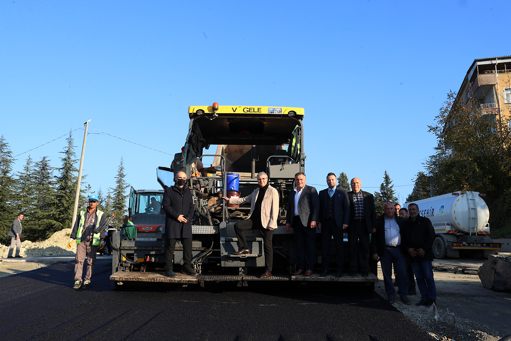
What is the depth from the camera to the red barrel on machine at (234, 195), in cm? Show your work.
Opposite edges: (233, 190), (233, 207)
True size across the view ≈ 33.7 cm
Size in the image = 207 - 190 = 17 px
Focal length ≈ 390 px
Distance from the camera = focal length * true size / size in the image = 390 * 33.7 / 17 = 773.1 cm
